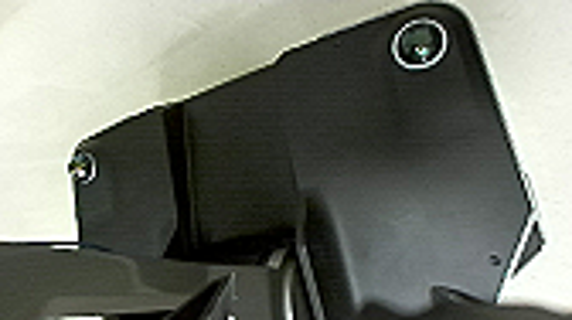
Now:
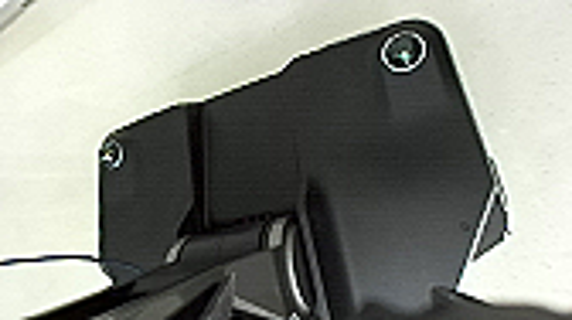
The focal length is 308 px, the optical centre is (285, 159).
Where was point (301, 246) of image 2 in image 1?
[300, 282]
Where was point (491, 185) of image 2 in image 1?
[529, 210]
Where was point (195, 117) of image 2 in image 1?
[176, 120]
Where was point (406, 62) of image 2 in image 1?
[423, 58]
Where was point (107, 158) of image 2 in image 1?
[78, 172]
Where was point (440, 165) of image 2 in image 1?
[464, 183]
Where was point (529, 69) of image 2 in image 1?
[557, 49]
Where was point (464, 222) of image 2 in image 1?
[495, 256]
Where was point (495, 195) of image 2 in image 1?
[533, 222]
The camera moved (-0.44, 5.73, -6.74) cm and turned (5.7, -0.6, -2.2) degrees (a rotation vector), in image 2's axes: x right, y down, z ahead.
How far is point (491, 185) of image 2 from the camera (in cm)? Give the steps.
In image 1: (529, 210)
Lens distortion: small
Corrected for the turn = (529, 210) rotated by (-5.7, 0.6, 2.2) degrees = (537, 252)
Disparity in y = 252 − 185 = 67 px
Pixels from centre = 252 − 159 = 93 px
Depth = (focal length × move down − pixels from centre × move ahead) ÷ disparity = (308 × 5.73 − 93 × (-6.74)) ÷ 67 = (1764.84 − (-626.82)) ÷ 67 = 2391.66 ÷ 67 = 35.7 cm
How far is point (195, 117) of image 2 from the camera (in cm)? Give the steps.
In image 1: (176, 120)
Lens distortion: small
Corrected for the turn = (176, 120) rotated by (-5.7, 0.6, 2.2) degrees = (181, 147)
Disparity in y = 147 − 117 = 30 px
Pixels from centre = 147 − 159 = -12 px
Depth = (focal length × move down − pixels from centre × move ahead) ÷ disparity = (308 × 5.73 − (-12) × (-6.74)) ÷ 30 = (1764.84 − 80.88) ÷ 30 = 1683.96 ÷ 30 = 56.1 cm
